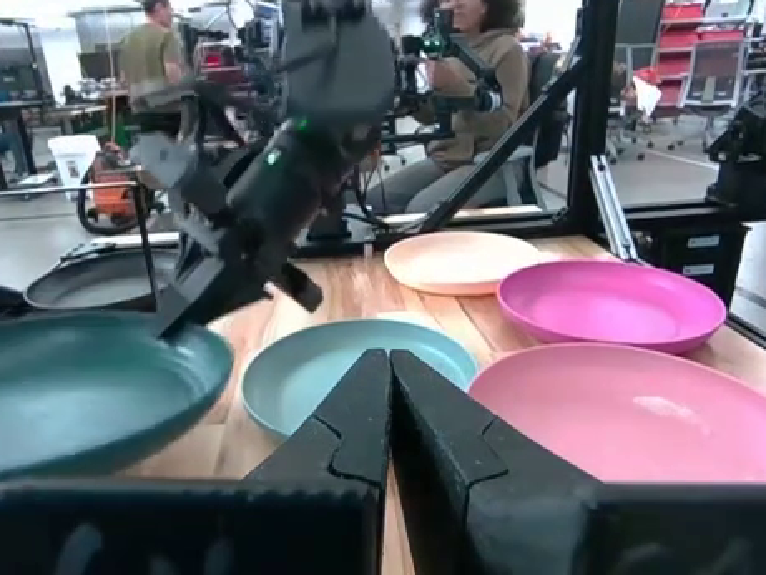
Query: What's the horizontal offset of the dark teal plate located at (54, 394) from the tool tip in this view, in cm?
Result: Left 19.0 centimeters.
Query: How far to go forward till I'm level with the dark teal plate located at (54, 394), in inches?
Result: 7.4 inches.
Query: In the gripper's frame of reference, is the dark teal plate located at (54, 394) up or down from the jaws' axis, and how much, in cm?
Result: Down 12.4 centimeters.
